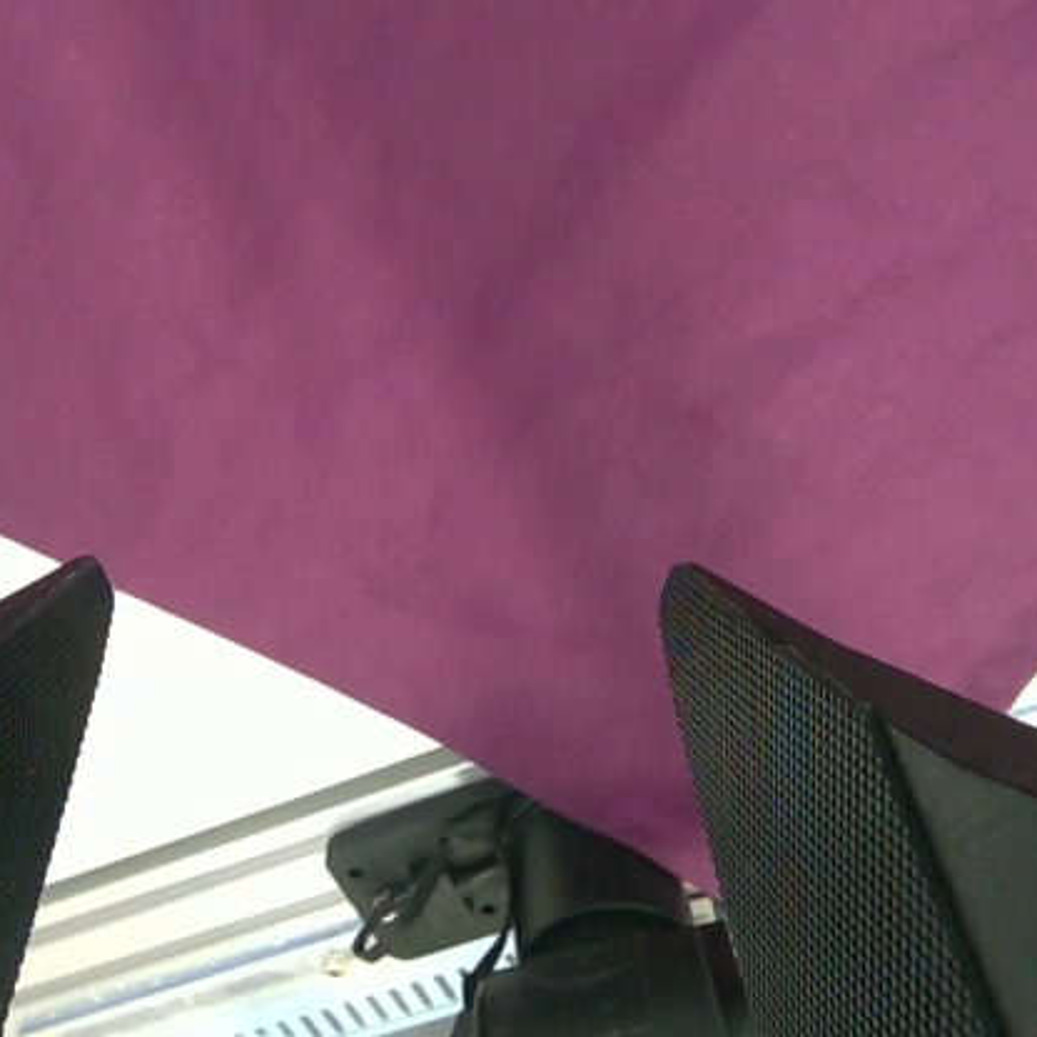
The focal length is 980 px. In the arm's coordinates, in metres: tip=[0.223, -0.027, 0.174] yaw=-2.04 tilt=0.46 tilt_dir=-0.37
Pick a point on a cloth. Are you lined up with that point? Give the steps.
Cloth: at (400, 250)
Spot straight below the gripper: (414, 298)
Error right in the image ≈ -0.005 m
Error up in the image ≈ 0.015 m
Image right, in the arm's axes = (cos(yaw), sin(yaw)) = (cos(-2.04), sin(-2.04)) = (-0.452, -0.892)
Image up, in the arm's axes = (-sin(yaw), cos(yaw)) = (0.892, -0.452)
Move = error right × image right + error up × image up = -0.005 × (-0.452, -0.892) + 0.015 × (0.892, -0.452) = (0.016, -0.002) m
Goal = tip + move = (0.223, -0.027) + (0.016, -0.002) = (0.239, -0.029) m
Length of the move = √(0.016² + (-0.002)²) = 0.016 m
Lined up (within 0.02 m)? 0.016 < 0.02, so yes
